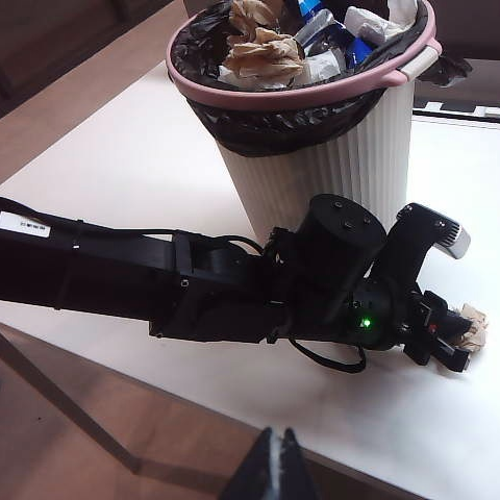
Prompt: If I crop a thin strip at a time from the left side, which of the ball at x=476, y=319 or the ribbed white trash can at x=324, y=166 stays in the picture longer?
a. the ball
b. the ribbed white trash can
Response: a

Prompt: Would turning the camera to the left make the ball at x=476, y=319 drift toward the edge of the frame?
a. yes
b. no
Response: a

